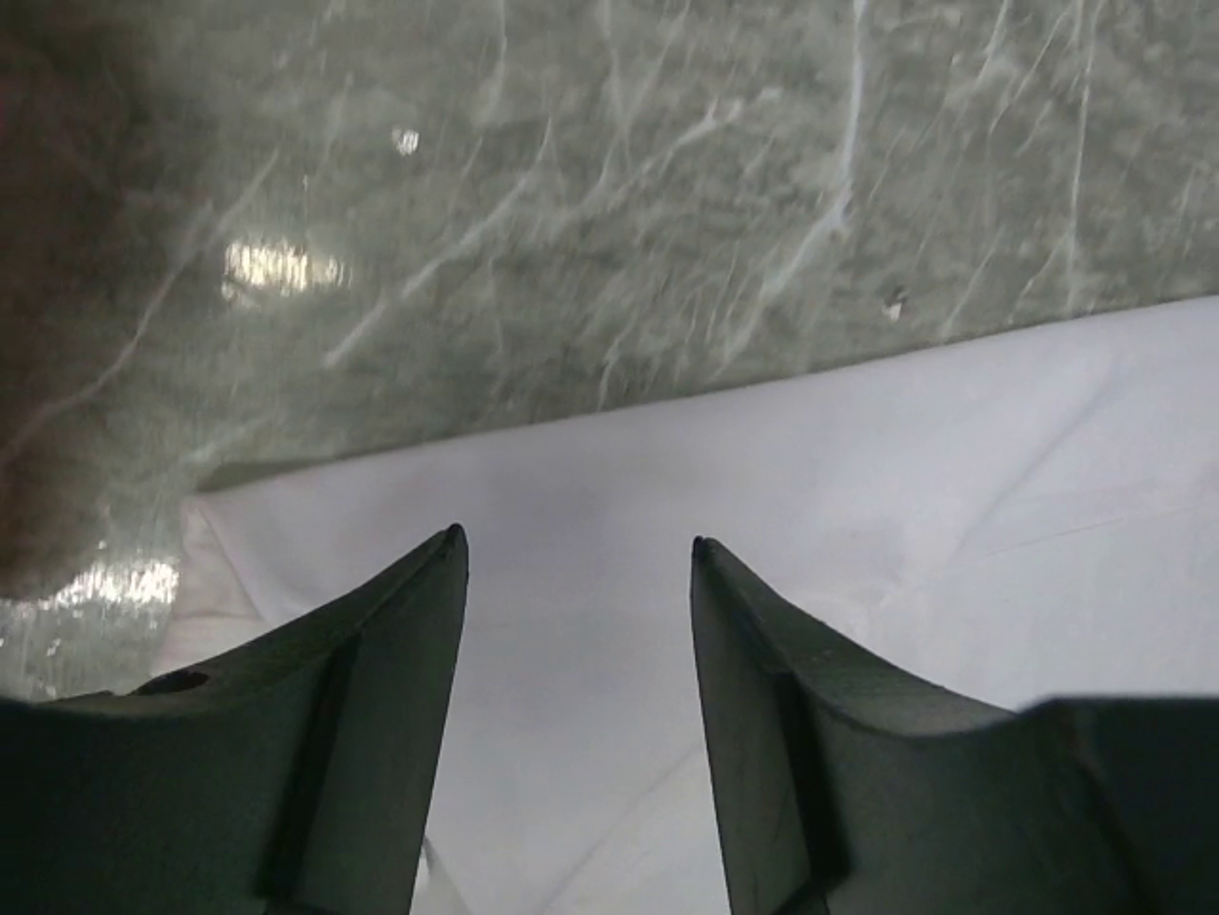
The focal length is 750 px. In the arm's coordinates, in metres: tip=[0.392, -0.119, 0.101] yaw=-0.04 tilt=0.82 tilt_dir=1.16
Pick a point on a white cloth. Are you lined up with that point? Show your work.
White cloth: pixel (993, 506)
Spot straight below the gripper: (486, 484)
Gap right in the picture ≈ 0.208 m
Gap up in the picture ≈ -0.018 m
Picture right, in the arm's axes = (cos(yaw), sin(yaw)) = (cos(-0.04), sin(-0.04)) = (0.999, -0.040)
Picture up, in the arm's axes = (-sin(yaw), cos(yaw)) = (0.040, 0.999)
Move = gap right * picture right + gap up * picture up = 0.208 * (0.999, -0.040) + (-0.018) * (0.040, 0.999) = (0.207, -0.026) m
Goal = tip + move = (0.392, -0.119) + (0.207, -0.026) = (0.599, -0.145) m
Length of the move = sqrt(0.207^2 + (-0.026)^2) = 0.209 m
Lined up (within 0.02 m)? 0.209 >= 0.02, so no
